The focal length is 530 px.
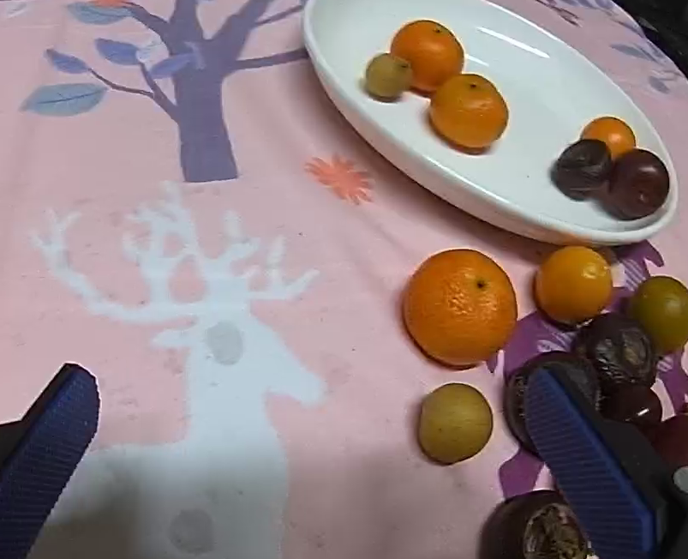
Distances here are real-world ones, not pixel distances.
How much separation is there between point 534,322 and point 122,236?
17.7 cm

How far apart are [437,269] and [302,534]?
4.06 inches

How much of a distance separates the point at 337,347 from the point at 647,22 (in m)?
1.310

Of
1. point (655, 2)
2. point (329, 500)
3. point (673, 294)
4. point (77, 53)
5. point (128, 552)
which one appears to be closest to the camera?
point (128, 552)

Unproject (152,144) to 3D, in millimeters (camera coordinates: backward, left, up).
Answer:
(-221, 86, 60)

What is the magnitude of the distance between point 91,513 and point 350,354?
0.105 meters

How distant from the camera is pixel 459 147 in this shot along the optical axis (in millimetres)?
276

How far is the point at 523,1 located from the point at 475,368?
0.460 meters

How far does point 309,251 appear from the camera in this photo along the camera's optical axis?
0.691ft

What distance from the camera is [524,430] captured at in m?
0.183

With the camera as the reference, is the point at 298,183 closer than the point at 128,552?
No

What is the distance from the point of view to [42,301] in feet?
0.535

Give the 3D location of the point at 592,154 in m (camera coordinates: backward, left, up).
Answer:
(-0.271, -0.143, 0.067)

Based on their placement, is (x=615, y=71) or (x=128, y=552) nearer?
(x=128, y=552)

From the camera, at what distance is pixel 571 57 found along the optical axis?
367mm

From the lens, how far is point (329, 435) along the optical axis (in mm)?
171

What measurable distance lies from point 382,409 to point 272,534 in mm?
59

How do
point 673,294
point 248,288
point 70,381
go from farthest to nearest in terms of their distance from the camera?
1. point 673,294
2. point 248,288
3. point 70,381

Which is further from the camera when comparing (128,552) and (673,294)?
(673,294)

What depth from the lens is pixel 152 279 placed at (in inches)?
7.24

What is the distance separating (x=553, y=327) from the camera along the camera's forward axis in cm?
22.7

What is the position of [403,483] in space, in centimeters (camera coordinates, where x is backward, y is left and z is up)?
(-16.8, -2.1, -6.9)

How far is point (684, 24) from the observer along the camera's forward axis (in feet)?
3.394
